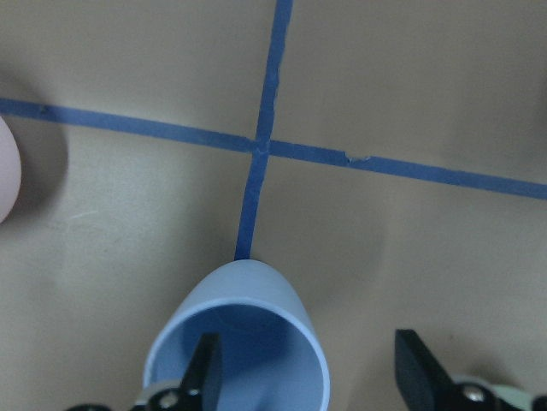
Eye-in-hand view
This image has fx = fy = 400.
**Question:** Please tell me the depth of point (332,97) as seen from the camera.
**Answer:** 24.9 cm.

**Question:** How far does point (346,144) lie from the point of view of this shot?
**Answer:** 25.3 cm.

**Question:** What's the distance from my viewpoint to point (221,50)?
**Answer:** 24.3 cm.

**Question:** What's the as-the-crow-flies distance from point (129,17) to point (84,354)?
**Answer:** 22.2 cm.

